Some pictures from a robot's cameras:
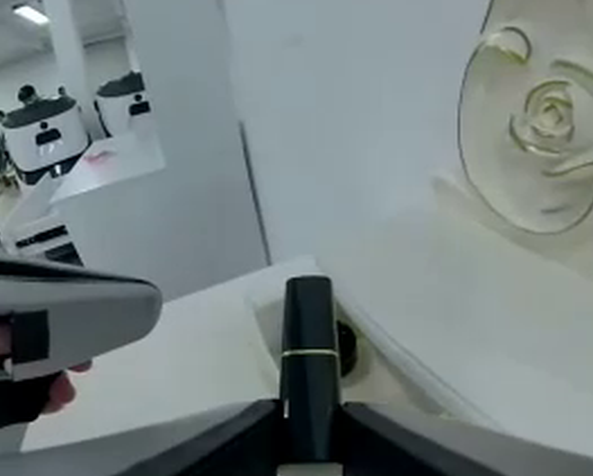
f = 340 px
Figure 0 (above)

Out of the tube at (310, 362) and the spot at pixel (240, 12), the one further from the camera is the spot at pixel (240, 12).
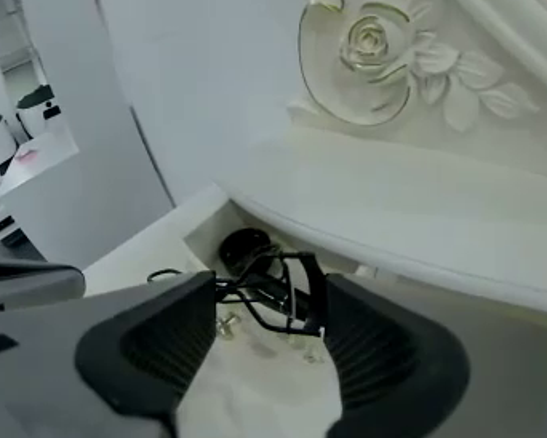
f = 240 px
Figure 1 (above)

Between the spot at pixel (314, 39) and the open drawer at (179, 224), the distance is 21.5 cm.
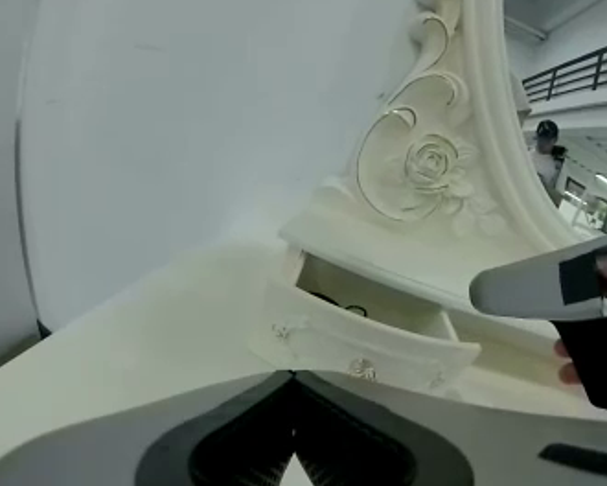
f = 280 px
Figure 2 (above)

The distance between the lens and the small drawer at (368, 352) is 18.4 cm.
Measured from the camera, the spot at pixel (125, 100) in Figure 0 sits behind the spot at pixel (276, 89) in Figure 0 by 134.1 cm.
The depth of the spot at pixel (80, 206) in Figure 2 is 50.8 cm.
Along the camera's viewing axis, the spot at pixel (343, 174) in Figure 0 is 50.8 cm out.
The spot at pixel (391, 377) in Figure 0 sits 22.5 cm from the camera.
